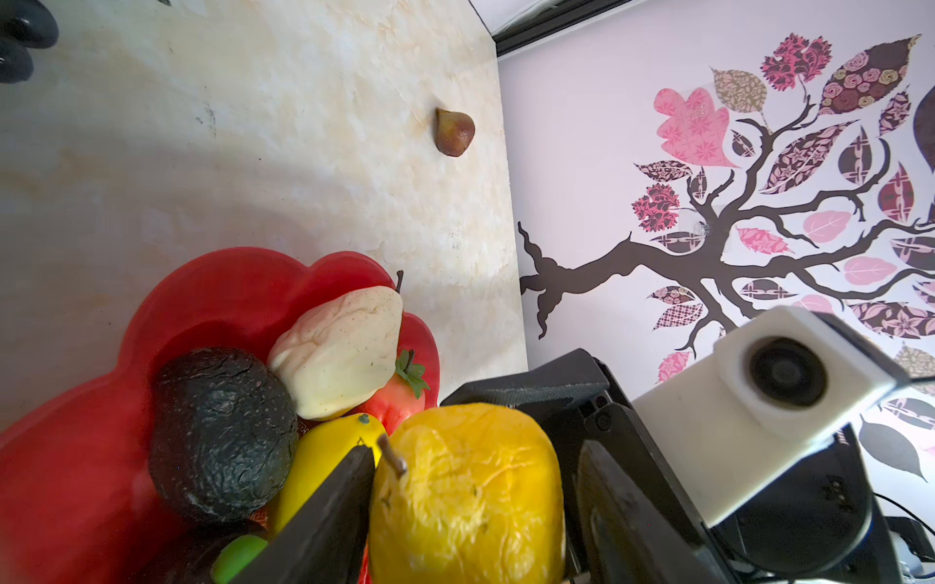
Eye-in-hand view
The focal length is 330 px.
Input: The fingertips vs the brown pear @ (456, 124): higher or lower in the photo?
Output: lower
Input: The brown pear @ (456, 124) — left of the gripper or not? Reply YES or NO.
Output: YES
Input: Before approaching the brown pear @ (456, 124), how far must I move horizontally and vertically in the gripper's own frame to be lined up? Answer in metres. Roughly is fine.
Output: left by 0.02 m, up by 0.07 m
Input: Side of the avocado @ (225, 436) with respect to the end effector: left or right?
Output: left
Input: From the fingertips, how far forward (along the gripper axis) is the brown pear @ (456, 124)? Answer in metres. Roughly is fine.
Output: 0.38 m
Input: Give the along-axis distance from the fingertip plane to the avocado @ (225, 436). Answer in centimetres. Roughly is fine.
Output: 4 cm
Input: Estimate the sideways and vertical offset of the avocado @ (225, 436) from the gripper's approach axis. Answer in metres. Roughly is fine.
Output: left by 0.11 m, down by 0.03 m
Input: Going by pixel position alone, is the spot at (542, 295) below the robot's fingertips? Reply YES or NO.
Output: NO
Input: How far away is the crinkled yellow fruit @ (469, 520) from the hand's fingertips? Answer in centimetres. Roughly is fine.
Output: 2 cm
